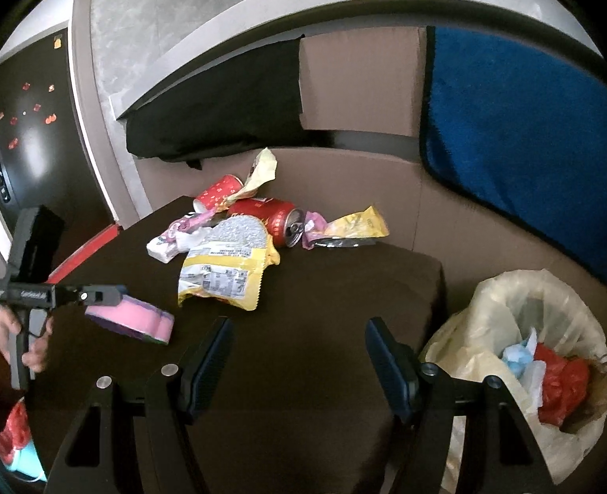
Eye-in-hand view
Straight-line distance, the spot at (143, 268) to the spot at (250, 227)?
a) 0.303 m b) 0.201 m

b)

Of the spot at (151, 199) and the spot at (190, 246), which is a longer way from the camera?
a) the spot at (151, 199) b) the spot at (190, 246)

a)

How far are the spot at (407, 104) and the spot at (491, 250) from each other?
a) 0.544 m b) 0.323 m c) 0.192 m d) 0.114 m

c)

